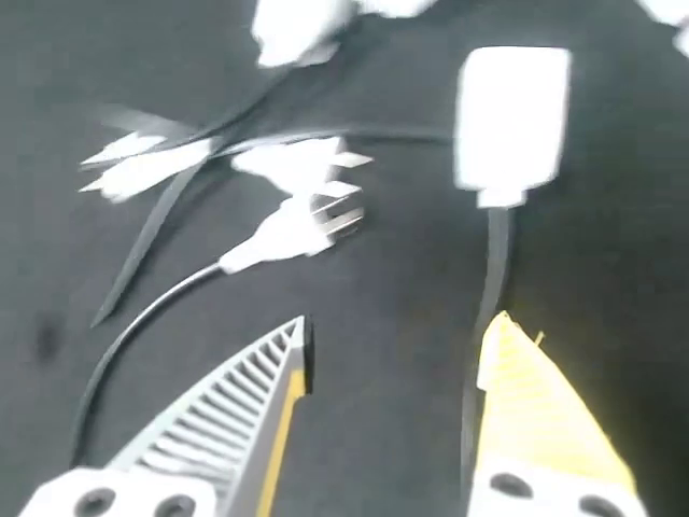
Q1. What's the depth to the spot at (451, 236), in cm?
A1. 19.7 cm

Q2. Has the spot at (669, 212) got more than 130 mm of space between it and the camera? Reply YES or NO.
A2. YES

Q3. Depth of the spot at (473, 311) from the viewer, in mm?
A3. 192 mm

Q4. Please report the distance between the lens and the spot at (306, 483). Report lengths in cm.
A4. 19.4 cm

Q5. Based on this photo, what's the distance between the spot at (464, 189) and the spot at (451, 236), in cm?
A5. 2.0 cm

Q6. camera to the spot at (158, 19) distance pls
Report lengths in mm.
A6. 236 mm

